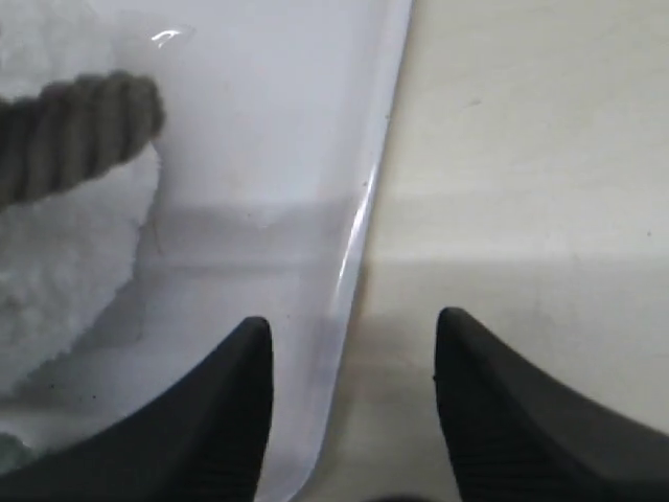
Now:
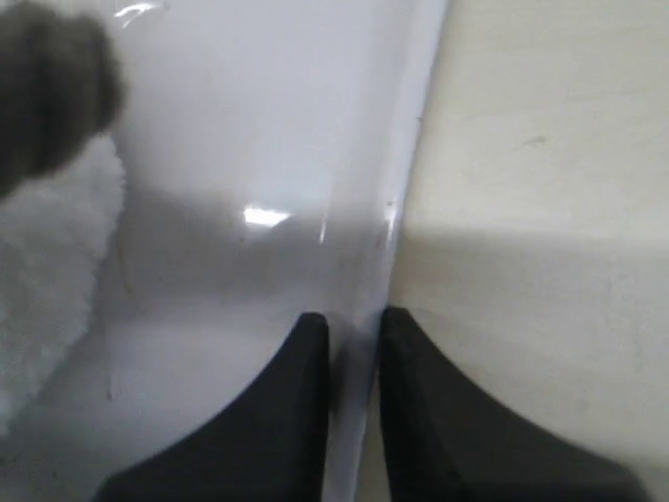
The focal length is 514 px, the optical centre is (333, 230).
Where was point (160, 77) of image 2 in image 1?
[184, 102]
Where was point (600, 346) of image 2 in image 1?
[546, 258]
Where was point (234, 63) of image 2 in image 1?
[240, 83]
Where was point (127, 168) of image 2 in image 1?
[165, 175]
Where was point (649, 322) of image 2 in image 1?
[581, 234]
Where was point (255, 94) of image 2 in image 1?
[258, 104]
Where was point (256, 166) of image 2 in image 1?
[265, 158]
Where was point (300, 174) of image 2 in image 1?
[299, 159]
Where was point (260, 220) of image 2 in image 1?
[273, 199]
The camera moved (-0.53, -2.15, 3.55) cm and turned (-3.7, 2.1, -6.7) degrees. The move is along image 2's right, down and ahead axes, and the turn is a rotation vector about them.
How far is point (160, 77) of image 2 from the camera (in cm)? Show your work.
In image 1: (184, 102)
Lens distortion: small
With the camera's turn undone = (184, 102) rotated by (3.7, -2.1, 6.7) degrees = (179, 46)
Shift in y = 46 - 77 = -31 px
Pixels from centre = 46 - 230 = -184 px
Depth = (focal length * move down - pixels from centre * move ahead) / shift = (514 * (-2.15) - (-184) * 3.55) / (-31) = (-1105.1 - (-653.2)) / (-31) = -451.9 / (-31) = 14.6 cm
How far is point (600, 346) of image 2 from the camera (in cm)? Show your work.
In image 1: (546, 258)
Lens distortion: small
With the camera's turn undone = (546, 258) rotated by (3.7, -2.1, 6.7) degrees = (521, 248)
Shift in y = 248 - 346 = -98 px
Pixels from centre = 248 - 230 = 18 px
Depth = (focal length * move down - pixels from centre * move ahead) / shift = (514 * (-2.15) - 18 * 3.55) / (-98) = (-1105.1 - 63.9) / (-98) = -1169 / (-98) = 11.9 cm
